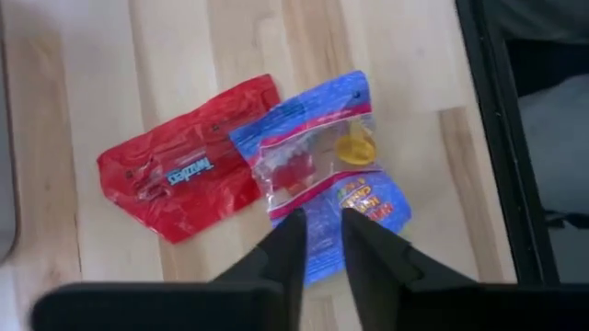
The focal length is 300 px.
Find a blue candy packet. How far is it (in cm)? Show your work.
Position in the image: (307, 146)
Endpoints: (268, 207), (377, 154)
Span in pixels = √((377 − 268)² + (207 − 154)²) = 121 px
Real span ≈ 6.3 cm
Distance from the camera = focal length × real span / span in pixels = 300 × 6.3 / 121 = 15.6 cm
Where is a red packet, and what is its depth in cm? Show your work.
Position in the image: (177, 178)
Endpoints: (178, 117), (227, 215)
Span in pixels = √((227 − 178)² + (215 − 117)²) = 110 px
Real span ≈ 6.2 cm
Distance from the camera = focal length × real span / span in pixels = 300 × 6.2 / 110 = 16.9 cm
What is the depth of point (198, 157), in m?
0.16
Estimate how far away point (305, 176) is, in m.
0.15
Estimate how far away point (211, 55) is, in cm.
17.2
